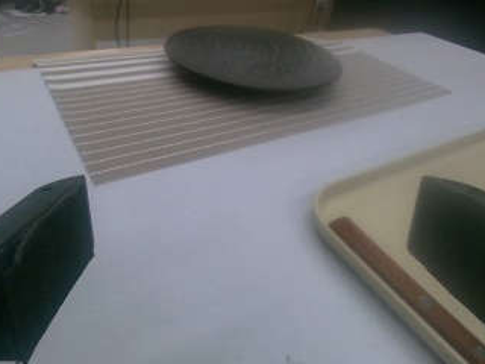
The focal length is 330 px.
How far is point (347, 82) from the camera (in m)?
0.409
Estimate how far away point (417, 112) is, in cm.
36.5
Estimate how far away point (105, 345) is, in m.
0.145
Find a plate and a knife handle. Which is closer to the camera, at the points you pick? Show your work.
Plate: pixel (253, 56), depth ≈ 41.9 cm
Knife handle: pixel (411, 293), depth ≈ 16.3 cm
Depths: 16.3 < 41.9
Answer: knife handle
